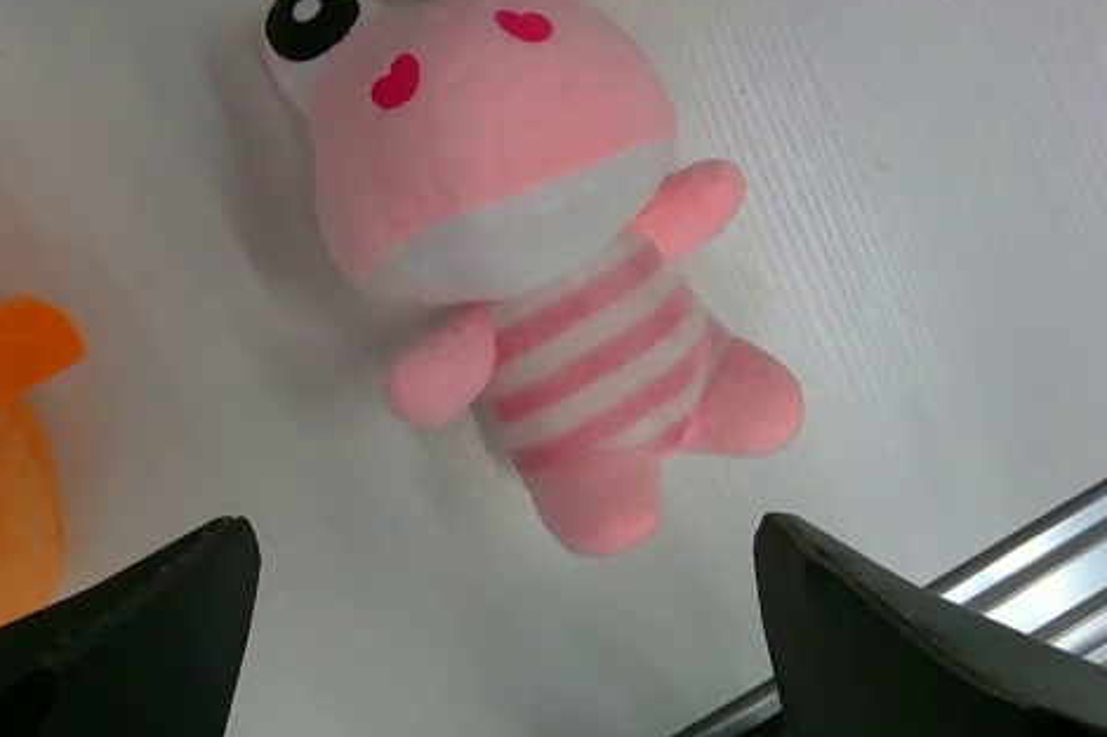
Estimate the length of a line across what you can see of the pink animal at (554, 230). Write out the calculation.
Actual size ≈ 11.7 cm
Edges: (391, 296), (726, 162)
Apparent size = √((726 - 391)² + (296 - 162)²) = 361 px
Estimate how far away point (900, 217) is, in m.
0.36
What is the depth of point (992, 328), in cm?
37.1
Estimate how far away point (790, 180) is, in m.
0.35
